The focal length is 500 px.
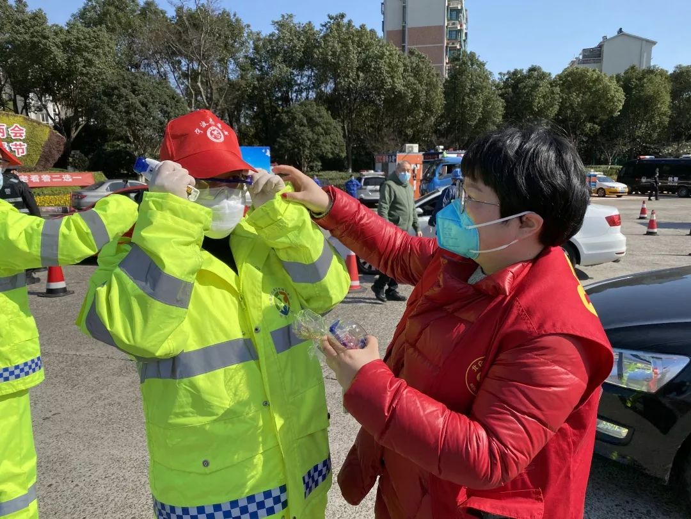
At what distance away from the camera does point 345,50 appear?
1238 inches

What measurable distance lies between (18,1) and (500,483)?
34615mm

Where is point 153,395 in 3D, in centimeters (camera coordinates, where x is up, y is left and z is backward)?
(-39, 56, -144)

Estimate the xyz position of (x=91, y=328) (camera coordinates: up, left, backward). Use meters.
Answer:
(-0.18, 0.66, -1.29)

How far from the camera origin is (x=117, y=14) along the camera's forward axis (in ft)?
107

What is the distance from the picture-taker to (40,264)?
6.78 feet

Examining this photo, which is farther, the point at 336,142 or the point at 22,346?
the point at 336,142

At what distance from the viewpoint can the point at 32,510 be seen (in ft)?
7.50

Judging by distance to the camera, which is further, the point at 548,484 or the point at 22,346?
the point at 22,346

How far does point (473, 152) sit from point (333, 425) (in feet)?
9.42

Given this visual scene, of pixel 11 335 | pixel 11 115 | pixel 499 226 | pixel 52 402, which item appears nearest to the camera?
pixel 499 226

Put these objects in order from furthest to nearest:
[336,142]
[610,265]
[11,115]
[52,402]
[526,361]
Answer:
1. [336,142]
2. [11,115]
3. [610,265]
4. [52,402]
5. [526,361]

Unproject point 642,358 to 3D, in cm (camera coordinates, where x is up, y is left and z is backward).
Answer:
(-52, -157, -264)

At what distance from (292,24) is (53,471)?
1291 inches

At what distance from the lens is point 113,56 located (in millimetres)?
28391

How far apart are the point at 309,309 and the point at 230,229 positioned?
377 millimetres

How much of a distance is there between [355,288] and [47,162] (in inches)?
717

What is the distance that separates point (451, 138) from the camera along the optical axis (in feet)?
130

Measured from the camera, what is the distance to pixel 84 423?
3756 millimetres

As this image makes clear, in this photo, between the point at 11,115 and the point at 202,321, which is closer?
the point at 202,321

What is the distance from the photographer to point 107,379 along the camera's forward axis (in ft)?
14.9

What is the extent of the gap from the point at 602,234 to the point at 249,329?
25.2ft

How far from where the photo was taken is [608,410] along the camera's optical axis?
2678 millimetres
